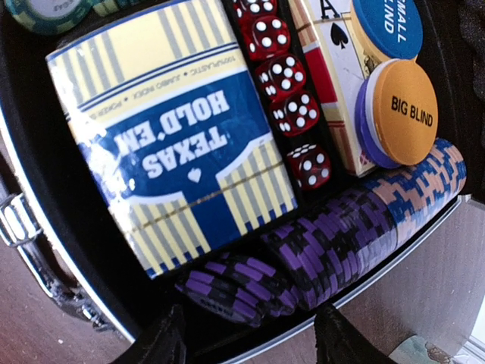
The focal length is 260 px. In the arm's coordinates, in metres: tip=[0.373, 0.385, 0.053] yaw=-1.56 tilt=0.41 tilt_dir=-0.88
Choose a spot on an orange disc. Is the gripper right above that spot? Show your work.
Orange disc: pixel (405, 96)
Spot straight below the gripper: (250, 318)
Error right in the picture ≈ 0.071 m
Error up in the picture ≈ 0.088 m
Picture right, in the arm's axes = (cos(yaw), sin(yaw)) = (cos(-1.56), sin(-1.56)) = (0.011, -1.000)
Picture up, in the arm's axes = (-sin(yaw), cos(yaw)) = (1.000, 0.011)
Move = error right × picture right + error up × picture up = 0.071 × (0.011, -1.000) + 0.088 × (1.000, 0.011) = (0.089, -0.070) m
Target = tip + move = (0.373, 0.385) + (0.089, -0.070) = (0.462, 0.315) m
Length of the move = √(0.089² + (-0.070)²) = 0.113 m
Lined up (within 0.02 m)? 0.113 ≥ 0.02, so no
